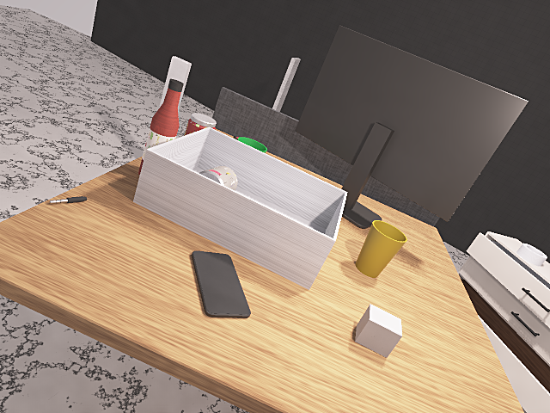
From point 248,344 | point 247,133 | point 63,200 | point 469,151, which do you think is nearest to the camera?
point 248,344

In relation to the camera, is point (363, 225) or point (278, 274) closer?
point (278, 274)

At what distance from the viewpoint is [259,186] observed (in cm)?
102.5

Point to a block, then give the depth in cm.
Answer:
(378, 330), 64.6 cm

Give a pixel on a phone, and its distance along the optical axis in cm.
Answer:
(219, 286), 64.5 cm

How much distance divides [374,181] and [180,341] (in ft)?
3.564

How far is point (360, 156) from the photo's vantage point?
1.147m

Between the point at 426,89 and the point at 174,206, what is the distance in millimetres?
743

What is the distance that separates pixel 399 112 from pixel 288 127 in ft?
1.516

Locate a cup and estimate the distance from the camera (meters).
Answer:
[379,248], 0.850 meters

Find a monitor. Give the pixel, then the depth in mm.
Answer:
(404, 124), 1085 mm

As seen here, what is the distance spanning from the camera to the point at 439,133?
1.034 metres

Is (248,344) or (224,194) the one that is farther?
(224,194)

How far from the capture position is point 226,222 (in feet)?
2.447

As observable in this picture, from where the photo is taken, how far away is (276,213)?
713 mm

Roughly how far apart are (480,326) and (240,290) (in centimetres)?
60.0

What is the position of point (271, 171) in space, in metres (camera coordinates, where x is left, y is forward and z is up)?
(0.010, 1.002, 0.091)

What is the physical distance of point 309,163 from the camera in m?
1.470

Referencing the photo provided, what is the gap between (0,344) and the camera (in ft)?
3.918

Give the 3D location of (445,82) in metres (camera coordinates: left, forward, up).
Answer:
(-0.451, 1.009, 0.328)

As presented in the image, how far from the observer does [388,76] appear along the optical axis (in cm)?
109.5
